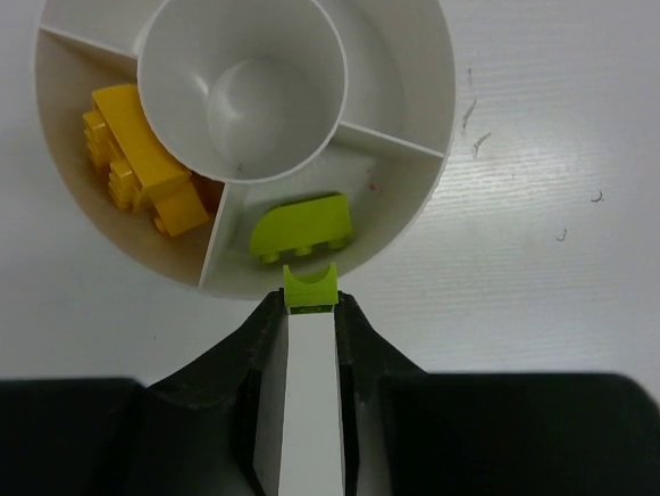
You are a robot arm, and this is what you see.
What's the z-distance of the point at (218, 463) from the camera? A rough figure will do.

about 6 centimeters

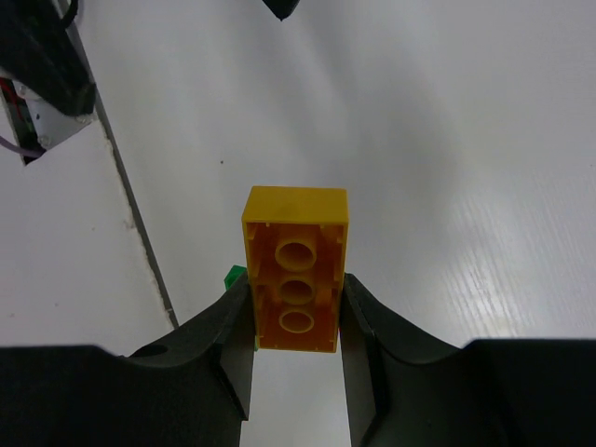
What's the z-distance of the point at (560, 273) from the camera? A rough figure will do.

about 28 centimeters

